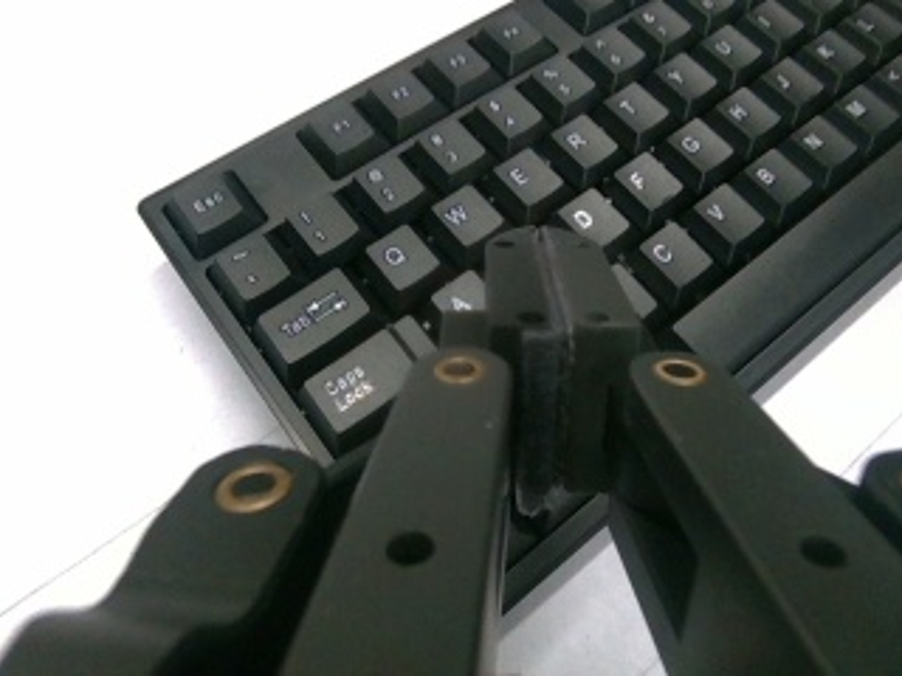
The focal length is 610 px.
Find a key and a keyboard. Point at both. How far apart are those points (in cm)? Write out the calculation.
Key: pixel (311, 328), depth ≈ 13.3 cm
Keyboard: pixel (756, 139), depth ≈ 16.0 cm
Offset across the image ≈ 12.0 cm
Depth offset = 16.0 - 13.3 = 2.7 cm
Total distance = sqrt(offset across the image^2 + depth offset^2) = sqrt(12.0^2 + 2.7^2) = 12.3 cm
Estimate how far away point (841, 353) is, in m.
0.157
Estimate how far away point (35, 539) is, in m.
0.131
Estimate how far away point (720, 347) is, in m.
0.137
